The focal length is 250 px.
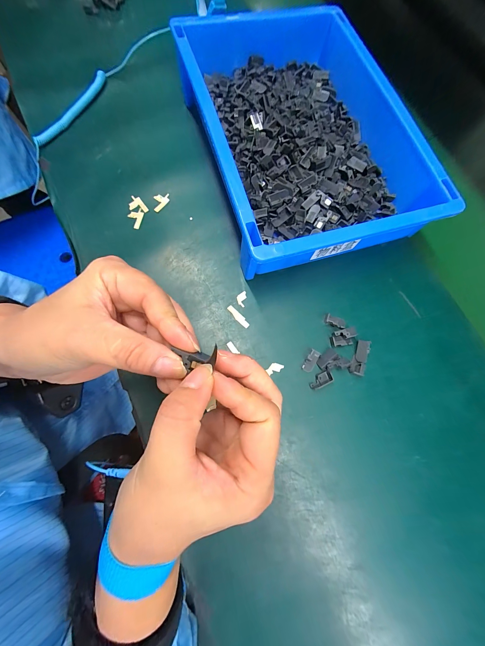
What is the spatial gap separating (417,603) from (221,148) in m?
0.424

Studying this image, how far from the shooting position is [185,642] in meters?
0.170

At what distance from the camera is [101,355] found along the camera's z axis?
12.4 cm

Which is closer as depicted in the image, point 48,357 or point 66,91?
point 48,357

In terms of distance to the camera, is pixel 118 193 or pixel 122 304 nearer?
pixel 122 304

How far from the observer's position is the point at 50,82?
34.4cm

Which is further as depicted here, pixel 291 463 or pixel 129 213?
pixel 129 213

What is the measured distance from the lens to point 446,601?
205 millimetres

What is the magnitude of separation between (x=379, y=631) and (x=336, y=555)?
0.057 metres

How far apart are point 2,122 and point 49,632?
2.217 ft

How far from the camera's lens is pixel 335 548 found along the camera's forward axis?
21.2 cm

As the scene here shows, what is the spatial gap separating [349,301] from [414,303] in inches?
2.68

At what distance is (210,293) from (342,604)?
0.940 ft

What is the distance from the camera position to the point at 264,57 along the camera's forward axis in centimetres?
31.0

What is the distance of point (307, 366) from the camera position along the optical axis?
0.246m

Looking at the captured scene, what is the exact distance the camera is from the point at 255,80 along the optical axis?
1.004 ft

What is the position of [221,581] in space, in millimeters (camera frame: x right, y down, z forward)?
(-17, 207, 206)

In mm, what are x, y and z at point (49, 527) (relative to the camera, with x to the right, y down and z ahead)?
(-135, 144, 181)

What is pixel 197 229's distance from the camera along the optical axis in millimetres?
291

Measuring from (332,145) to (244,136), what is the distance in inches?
3.96

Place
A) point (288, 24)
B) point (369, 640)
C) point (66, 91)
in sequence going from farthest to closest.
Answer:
1. point (66, 91)
2. point (288, 24)
3. point (369, 640)

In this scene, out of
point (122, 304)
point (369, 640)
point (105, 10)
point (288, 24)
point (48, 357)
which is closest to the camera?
point (48, 357)

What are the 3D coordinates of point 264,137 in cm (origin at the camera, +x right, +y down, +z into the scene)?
(2.5, -20.8, 27.4)
